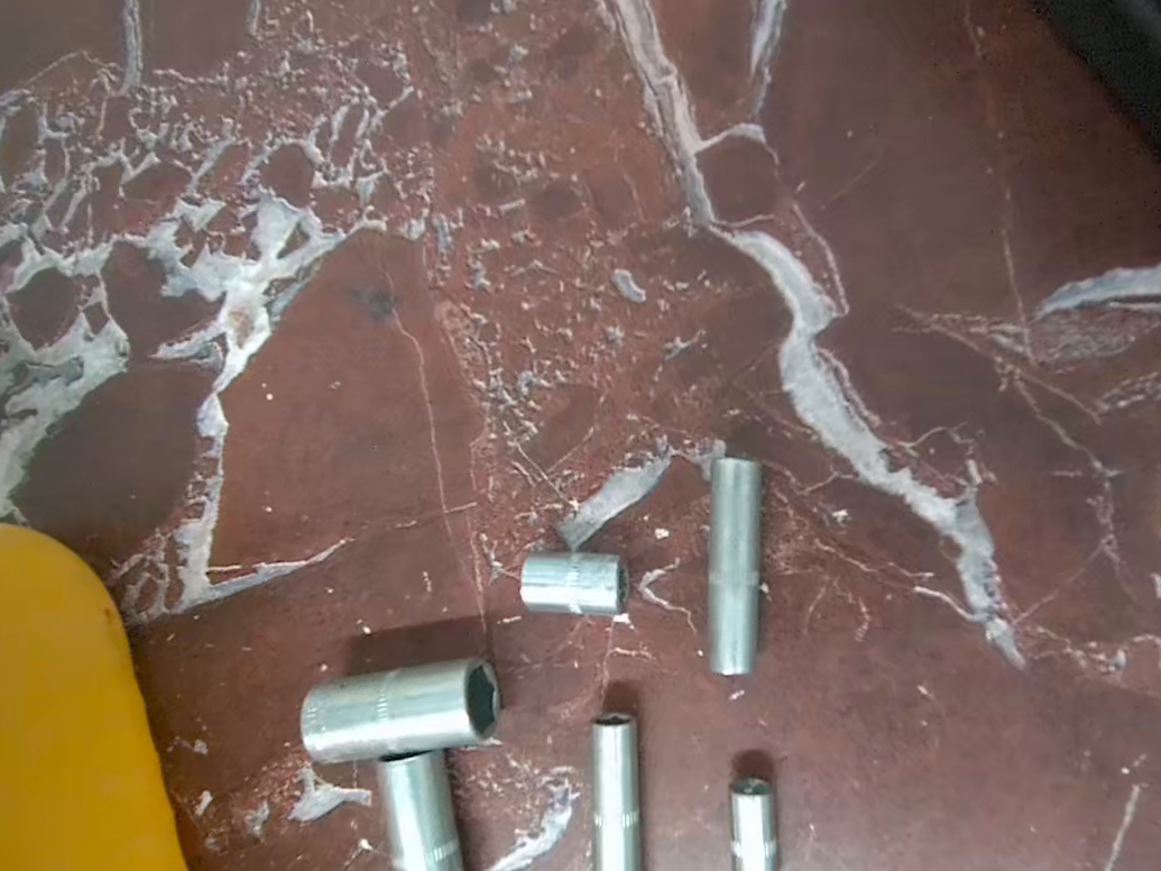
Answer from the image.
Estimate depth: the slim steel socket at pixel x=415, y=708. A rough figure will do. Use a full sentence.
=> The camera sees the slim steel socket at pixel x=415, y=708 at a depth of 19 cm.
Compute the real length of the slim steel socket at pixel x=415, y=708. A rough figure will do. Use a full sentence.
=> The estimate for the length of the slim steel socket at pixel x=415, y=708 is 5 cm.
